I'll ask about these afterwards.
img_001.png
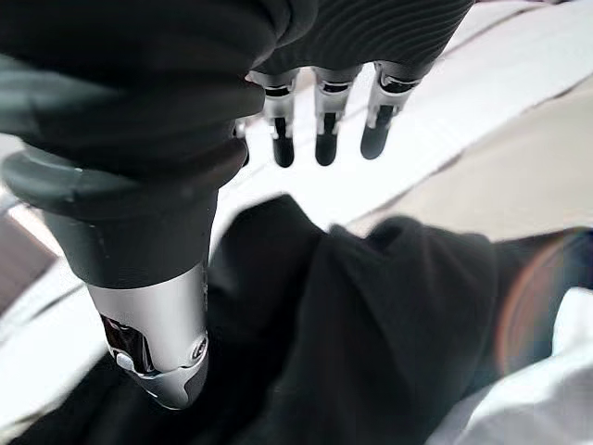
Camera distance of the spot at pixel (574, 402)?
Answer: roughly 5.2 in
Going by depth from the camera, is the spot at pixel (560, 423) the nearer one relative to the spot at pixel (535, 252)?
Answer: yes
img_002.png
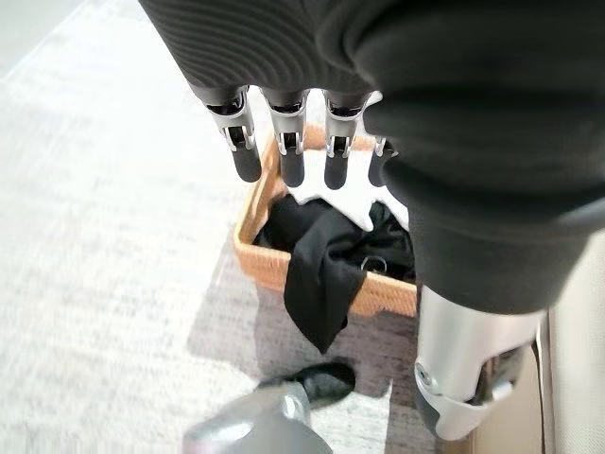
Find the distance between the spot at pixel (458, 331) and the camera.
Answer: roughly 2.9 in
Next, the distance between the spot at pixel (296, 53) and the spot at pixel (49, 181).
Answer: roughly 35.5 in
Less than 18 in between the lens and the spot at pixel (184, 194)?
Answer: no
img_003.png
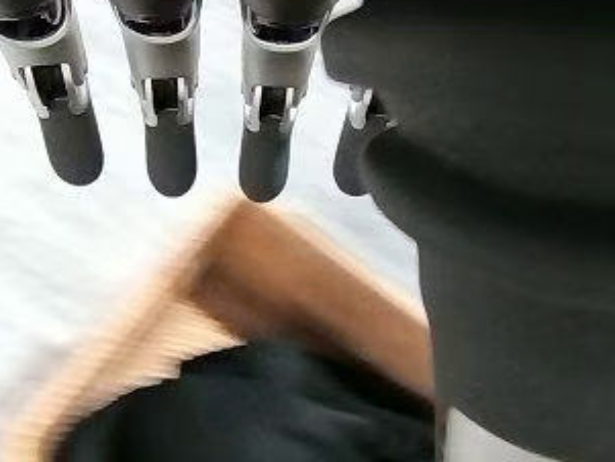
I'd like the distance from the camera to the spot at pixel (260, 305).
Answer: roughly 22.1 in
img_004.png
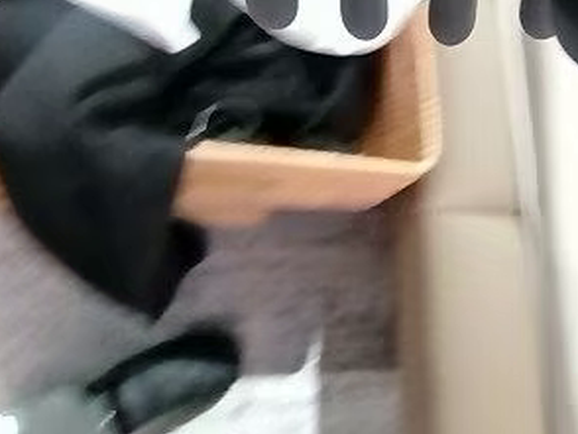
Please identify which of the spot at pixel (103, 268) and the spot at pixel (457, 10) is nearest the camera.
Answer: the spot at pixel (457, 10)
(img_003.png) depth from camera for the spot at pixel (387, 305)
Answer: roughly 20.5 in
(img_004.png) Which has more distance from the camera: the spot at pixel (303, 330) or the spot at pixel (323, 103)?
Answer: the spot at pixel (303, 330)
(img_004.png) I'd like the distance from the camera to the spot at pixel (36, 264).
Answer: roughly 24.3 in
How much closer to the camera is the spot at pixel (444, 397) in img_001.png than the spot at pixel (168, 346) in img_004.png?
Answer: 17.7 in
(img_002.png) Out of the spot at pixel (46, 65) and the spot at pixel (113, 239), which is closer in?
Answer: the spot at pixel (113, 239)
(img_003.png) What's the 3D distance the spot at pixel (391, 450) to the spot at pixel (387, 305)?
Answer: roughly 4.6 in
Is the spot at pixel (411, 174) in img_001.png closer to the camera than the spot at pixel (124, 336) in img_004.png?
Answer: yes
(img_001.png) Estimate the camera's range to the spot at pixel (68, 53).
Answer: roughly 1.5 in
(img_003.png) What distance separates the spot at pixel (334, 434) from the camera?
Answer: roughly 17.2 in
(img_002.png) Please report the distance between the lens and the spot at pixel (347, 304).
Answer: roughly 17.7 in
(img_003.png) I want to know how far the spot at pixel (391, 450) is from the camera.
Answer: roughly 20.1 in
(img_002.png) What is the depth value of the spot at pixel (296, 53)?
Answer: roughly 2.9 in
